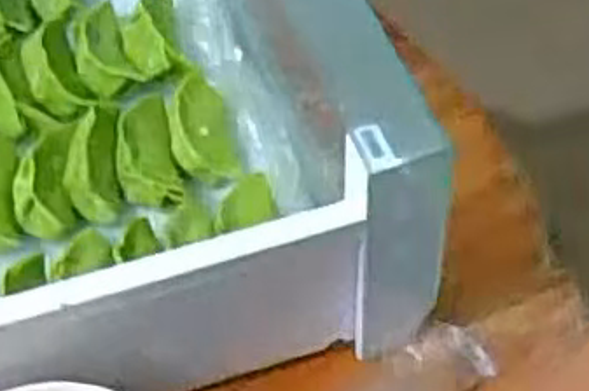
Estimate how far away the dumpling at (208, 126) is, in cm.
58.3
